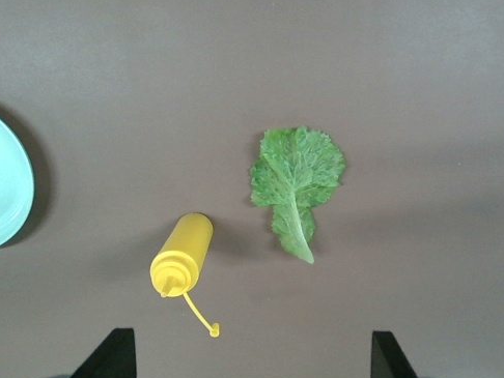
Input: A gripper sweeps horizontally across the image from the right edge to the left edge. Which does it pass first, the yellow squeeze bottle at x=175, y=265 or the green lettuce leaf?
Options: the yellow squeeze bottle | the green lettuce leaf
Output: the green lettuce leaf
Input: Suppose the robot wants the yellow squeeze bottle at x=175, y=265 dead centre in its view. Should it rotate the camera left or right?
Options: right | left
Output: left
